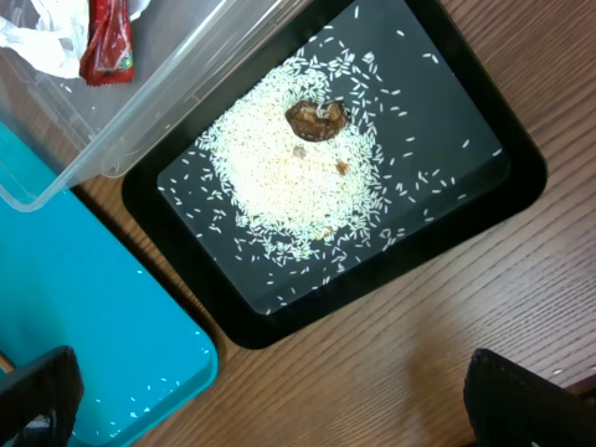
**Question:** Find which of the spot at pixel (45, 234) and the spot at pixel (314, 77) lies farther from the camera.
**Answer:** spot at pixel (45, 234)

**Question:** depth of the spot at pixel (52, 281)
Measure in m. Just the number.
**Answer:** 0.42

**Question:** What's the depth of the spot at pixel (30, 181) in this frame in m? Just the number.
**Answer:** 0.38

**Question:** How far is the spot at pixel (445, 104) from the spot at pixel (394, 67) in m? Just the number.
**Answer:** 0.04

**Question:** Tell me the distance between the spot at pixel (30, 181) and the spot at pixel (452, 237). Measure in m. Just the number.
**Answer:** 0.39

